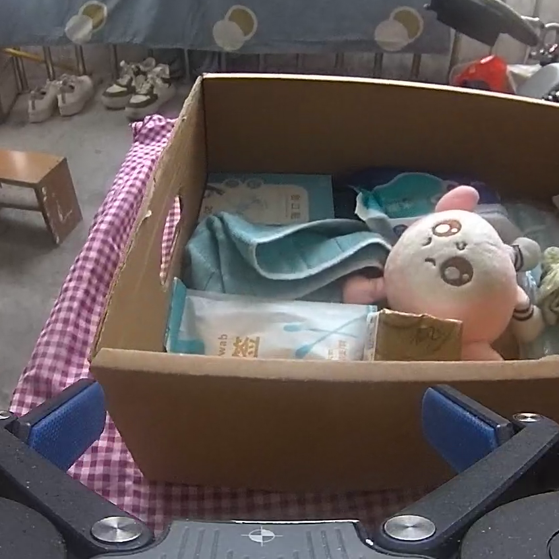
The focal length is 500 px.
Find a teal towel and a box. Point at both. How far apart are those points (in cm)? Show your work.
Teal towel: pixel (231, 254), depth ~ 33.7 cm
Box: pixel (194, 420), depth ~ 19.8 cm
Gap across the image ~ 7.4 cm
Depth gap = 33.7 - 19.8 = 13.9 cm
Total distance = sqrt(gap across the image**2 + depth gap**2) = sqrt(7.4**2 + 13.9**2) = 15.7 cm
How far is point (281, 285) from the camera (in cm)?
32.7
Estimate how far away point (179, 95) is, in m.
1.696
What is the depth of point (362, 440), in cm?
20.4
